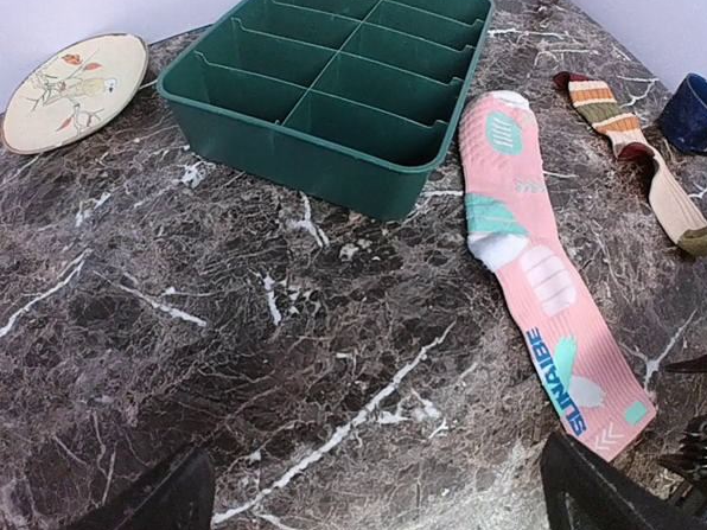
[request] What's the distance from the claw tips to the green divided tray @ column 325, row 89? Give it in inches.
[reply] Approx. 12.3 inches
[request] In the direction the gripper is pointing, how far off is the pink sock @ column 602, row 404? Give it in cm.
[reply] Approx. 13.9 centimetres
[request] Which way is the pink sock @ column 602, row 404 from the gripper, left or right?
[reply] Right
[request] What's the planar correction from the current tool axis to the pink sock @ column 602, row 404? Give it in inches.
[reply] 7.2 inches to the right, 5.3 inches down
